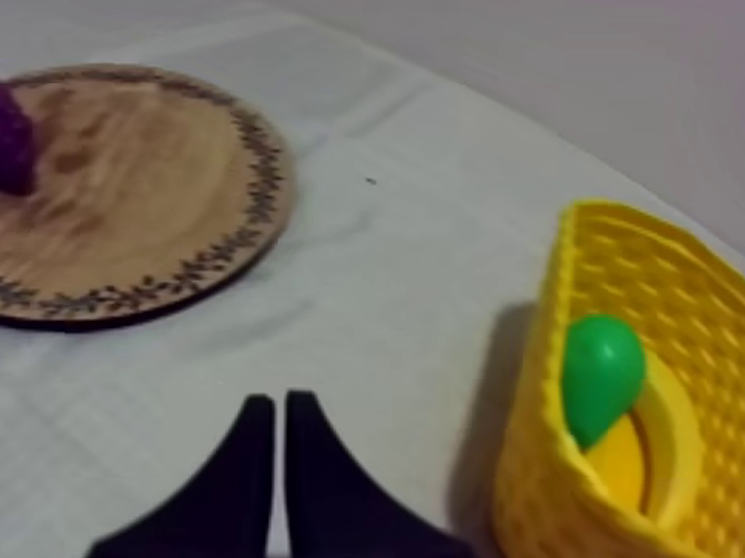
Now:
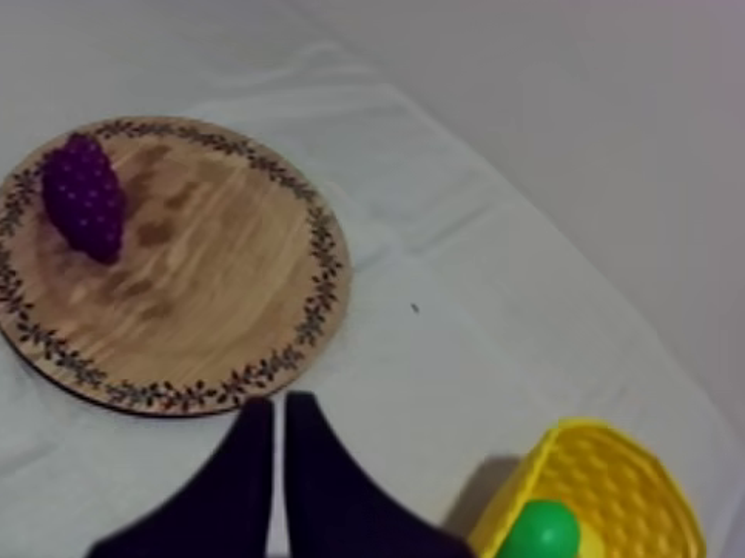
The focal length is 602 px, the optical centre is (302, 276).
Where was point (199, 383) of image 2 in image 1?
[147, 279]
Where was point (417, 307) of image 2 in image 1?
[372, 180]
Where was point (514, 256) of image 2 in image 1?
[459, 128]
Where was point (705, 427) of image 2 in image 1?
hidden
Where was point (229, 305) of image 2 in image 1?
[165, 206]
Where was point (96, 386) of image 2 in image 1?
[26, 305]
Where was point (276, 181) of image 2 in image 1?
[191, 96]
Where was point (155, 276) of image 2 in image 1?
[78, 196]
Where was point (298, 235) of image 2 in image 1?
[226, 135]
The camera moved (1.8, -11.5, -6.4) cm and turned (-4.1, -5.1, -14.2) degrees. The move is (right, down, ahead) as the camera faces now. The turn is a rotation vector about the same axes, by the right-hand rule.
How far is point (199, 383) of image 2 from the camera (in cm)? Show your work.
In image 1: (147, 279)
Lens distortion: small
Without the rotation = (147, 279) rotated by (4.1, 5.1, 14.2) degrees = (211, 206)
Disparity in y = 206 - 383 = -177 px
Pixels from centre = 206 - 276 = -70 px
Depth = (focal length · move down - pixels from centre · move ahead) / disparity = (602 · (-11.5) - (-70) · (-6.4)) / (-177) = (-6923 - 448) / (-177) = -7371 / (-177) = 41.6 cm
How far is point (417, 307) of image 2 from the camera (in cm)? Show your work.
In image 1: (372, 180)
Lens distortion: small
Without the rotation = (372, 180) rotated by (4.1, 5.1, 14.2) degrees = (455, 161)
Disparity in y = 161 - 307 = -146 px
Pixels from centre = 161 - 276 = -115 px
Depth = (focal length · move down - pixels from centre · move ahead) / disparity = (602 · (-11.5) - (-115) · (-6.4)) / (-146) = (-6923 - 736) / (-146) = -7659 / (-146) = 52.5 cm
